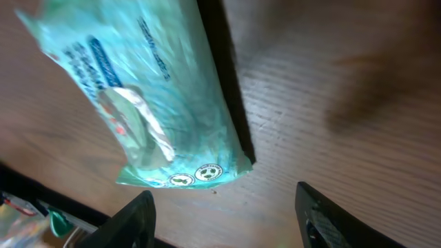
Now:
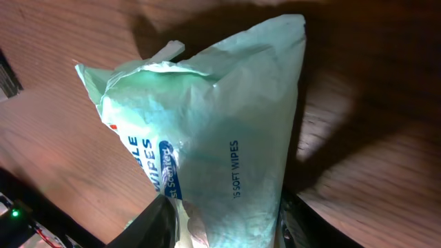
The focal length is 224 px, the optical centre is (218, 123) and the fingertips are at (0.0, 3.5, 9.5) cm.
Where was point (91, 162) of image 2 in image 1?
[50, 110]
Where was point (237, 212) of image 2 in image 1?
[177, 97]
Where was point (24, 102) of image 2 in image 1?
out of view
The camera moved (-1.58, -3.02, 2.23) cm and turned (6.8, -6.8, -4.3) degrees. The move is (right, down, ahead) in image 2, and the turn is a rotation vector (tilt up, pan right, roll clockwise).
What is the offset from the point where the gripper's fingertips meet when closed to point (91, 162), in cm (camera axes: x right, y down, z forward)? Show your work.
In image 1: (50, 110)
Lens distortion: small
Without the rotation = (50, 110) rotated by (-6.8, 6.8, 4.3) degrees = (89, 126)
Parallax in y = 126 − 162 = -36 px
Pixels from centre = 126 − 123 = 3 px
Depth = (focal length × move down − pixels from centre × move ahead) ÷ parallax = (224 × (-3.02) − 3 × 2.23) ÷ (-36) = (-676.48 − 6.69) ÷ (-36) = -683.17 ÷ (-36) = 19.0 cm
Right of the camera = (x − centre x) × depth ÷ focal length = (91 − 218) × 19.0 ÷ 224 = -10.8 cm
Down from the camera = (y − centre y) × depth ÷ focal length = (162 − 123) × 19.0 ÷ 224 = 3.3 cm
From the fingertips = (right, down, depth) − fingertips = (-10.8, 3.3, 19.0) − (0.0, 3.5, 9.5) = (-10.8, -0.2, 9.5) cm
Would closing now pinch that exact spot? no
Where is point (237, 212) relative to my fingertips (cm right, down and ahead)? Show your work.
In image 1: (177, 97)
Lens distortion: small
Without the rotation = (177, 97) rotated by (-6.8, 6.8, 4.3) degrees = (205, 122)
Parallax in y = 122 − 212 = -90 px
Pixels from centre = 122 − 123 = -1 px
Depth = (focal length × move down − pixels from centre × move ahead) ÷ parallax = (224 × (-3.02) − (-1) × 2.23) ÷ (-90) = (-676.48 − (-2.23)) ÷ (-90) = -674.25 ÷ (-90) = 7.5 cm
Right of the camera = (x − centre x) × depth ÷ focal length = (237 − 218) × 7.5 ÷ 224 = 0.6 cm
Down from the camera = (y − centre y) × depth ÷ focal length = (212 − 123) × 7.5 ÷ 224 = 3.0 cm
From the fingertips = (right, down, depth) − fingertips = (0.6, 3.0, 7.5) − (0.0, 3.5, 9.5) = (0.6, -0.5, -2.0) cm
Would closing now pinch that exact spot? maybe
